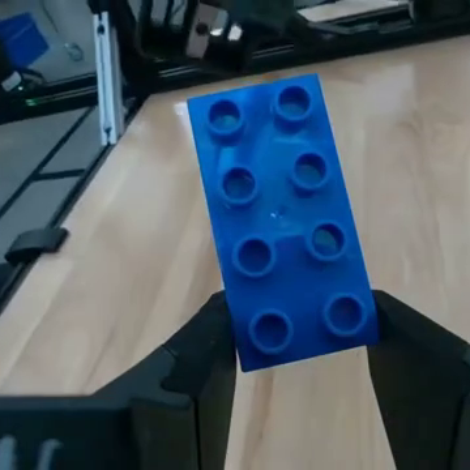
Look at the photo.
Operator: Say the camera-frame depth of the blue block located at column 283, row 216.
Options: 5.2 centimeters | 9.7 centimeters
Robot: 9.7 centimeters
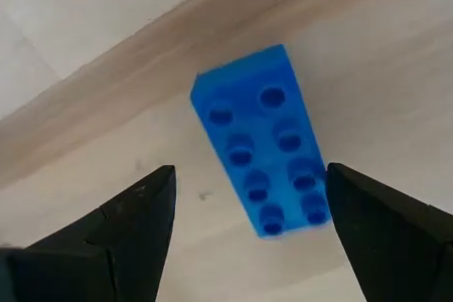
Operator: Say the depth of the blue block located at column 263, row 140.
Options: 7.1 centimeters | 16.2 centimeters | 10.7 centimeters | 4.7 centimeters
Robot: 10.7 centimeters
